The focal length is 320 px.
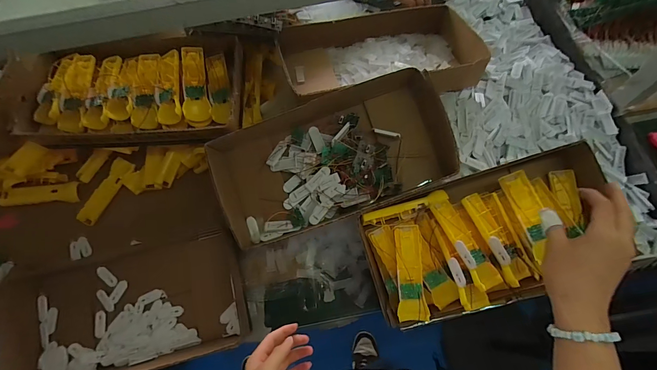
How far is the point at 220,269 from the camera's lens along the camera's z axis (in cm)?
64.4

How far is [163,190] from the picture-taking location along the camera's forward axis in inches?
28.69

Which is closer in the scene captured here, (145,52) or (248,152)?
(248,152)

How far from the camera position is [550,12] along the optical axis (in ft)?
2.734

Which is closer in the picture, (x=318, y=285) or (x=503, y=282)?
(x=503, y=282)

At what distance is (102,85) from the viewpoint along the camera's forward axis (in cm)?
67.2

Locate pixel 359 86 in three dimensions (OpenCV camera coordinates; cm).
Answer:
(5.8, -18.5, 60.6)

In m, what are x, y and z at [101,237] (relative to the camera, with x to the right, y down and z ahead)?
(-0.503, 0.115, 0.712)

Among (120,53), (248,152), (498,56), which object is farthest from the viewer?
(498,56)

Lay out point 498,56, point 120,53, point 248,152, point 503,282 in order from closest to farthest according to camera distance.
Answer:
point 503,282 → point 248,152 → point 120,53 → point 498,56

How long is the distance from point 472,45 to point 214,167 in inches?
24.36

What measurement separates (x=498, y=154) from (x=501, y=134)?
0.141 feet

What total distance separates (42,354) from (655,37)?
155.5cm

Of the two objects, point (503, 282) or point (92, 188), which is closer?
point (503, 282)

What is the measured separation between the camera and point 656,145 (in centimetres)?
72.8

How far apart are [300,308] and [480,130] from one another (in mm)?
543

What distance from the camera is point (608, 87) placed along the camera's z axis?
0.714m

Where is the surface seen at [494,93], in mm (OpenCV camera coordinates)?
(388, -215, 754)

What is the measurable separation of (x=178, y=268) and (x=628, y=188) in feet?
3.123

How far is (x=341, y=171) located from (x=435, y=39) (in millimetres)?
453

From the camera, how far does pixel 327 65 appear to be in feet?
2.437

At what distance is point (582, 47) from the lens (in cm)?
78.7

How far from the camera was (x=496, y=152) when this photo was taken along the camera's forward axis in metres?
0.711
